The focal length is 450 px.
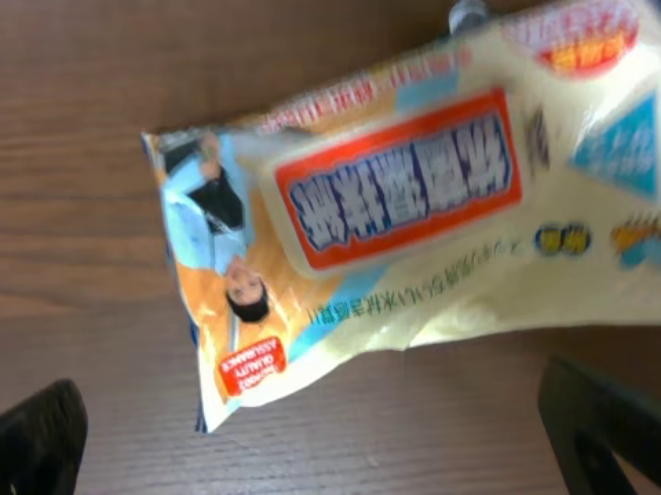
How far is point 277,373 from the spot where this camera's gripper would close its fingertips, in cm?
8.8

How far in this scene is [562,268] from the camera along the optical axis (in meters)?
0.169

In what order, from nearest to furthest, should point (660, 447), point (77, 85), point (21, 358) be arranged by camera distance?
point (660, 447) < point (21, 358) < point (77, 85)

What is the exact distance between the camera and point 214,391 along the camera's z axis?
0.582 feet

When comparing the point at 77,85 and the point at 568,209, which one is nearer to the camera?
the point at 568,209

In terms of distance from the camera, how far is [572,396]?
0.285 ft

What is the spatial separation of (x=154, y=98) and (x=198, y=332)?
0.123m

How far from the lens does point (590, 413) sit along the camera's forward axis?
3.21 inches

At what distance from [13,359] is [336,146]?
18.1 cm

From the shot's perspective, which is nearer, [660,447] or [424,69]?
[660,447]

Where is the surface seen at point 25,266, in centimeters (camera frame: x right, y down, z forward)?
(-14.9, 0.9, 20.6)

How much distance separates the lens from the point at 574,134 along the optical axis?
0.510 ft

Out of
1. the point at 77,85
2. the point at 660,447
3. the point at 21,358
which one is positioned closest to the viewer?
the point at 660,447

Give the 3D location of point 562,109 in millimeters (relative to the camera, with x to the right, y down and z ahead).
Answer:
(77, -46, 154)

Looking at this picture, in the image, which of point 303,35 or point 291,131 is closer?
point 291,131

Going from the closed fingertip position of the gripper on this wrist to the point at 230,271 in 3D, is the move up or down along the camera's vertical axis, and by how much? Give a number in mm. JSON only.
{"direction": "up", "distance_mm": 25}

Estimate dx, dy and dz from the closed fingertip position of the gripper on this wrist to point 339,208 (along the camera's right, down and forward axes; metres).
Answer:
(0.010, -0.049, 0.069)

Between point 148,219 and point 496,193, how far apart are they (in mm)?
155

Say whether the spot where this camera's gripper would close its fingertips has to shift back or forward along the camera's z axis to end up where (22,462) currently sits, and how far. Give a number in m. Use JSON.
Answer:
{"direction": "back", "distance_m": 0.023}

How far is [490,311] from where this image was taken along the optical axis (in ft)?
0.582

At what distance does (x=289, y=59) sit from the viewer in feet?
0.739

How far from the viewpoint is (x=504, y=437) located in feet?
0.660

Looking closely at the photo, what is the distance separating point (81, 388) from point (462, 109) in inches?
7.90

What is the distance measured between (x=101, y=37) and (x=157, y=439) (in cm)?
20.4

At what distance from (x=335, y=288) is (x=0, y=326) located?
0.538 ft

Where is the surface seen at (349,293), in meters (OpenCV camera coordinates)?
(0.007, 0.018, 0.172)

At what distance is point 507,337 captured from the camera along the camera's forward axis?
0.681 feet
